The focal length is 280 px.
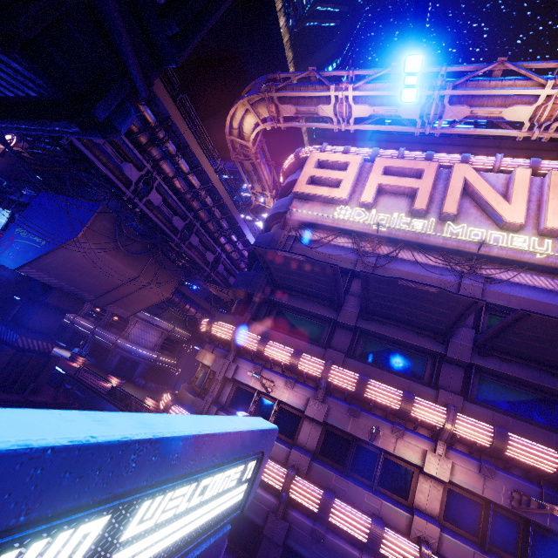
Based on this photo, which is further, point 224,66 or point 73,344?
point 224,66

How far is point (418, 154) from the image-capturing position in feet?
54.8

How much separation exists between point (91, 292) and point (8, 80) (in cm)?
2483

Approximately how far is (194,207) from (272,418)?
16587 millimetres

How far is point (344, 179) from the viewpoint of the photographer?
16.2 meters

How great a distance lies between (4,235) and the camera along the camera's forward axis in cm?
2027

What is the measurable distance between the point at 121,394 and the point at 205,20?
3280cm

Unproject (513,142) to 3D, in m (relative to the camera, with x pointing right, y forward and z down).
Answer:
(15.64, 18.64, -9.12)

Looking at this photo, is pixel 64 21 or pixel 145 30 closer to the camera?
pixel 64 21

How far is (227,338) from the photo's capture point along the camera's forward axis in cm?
1488

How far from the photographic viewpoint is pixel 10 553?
0.92 m

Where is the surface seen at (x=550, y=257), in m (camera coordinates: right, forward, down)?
(11.80, 12.12, -0.93)

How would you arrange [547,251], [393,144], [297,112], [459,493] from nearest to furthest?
[459,493]
[547,251]
[297,112]
[393,144]

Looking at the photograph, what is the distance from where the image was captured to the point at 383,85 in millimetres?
15492

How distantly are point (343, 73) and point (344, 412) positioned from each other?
19.1 metres

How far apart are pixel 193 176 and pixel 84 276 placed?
36.8ft

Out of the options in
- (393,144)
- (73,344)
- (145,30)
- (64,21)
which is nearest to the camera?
(64,21)

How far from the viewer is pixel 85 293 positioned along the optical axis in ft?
73.6

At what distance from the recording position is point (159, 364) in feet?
136

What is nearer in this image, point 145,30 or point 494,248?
point 145,30

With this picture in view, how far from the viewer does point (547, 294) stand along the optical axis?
41.0 ft

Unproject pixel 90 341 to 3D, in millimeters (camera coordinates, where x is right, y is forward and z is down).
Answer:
(-27337, 40406, 9028)

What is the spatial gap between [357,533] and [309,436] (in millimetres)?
3644
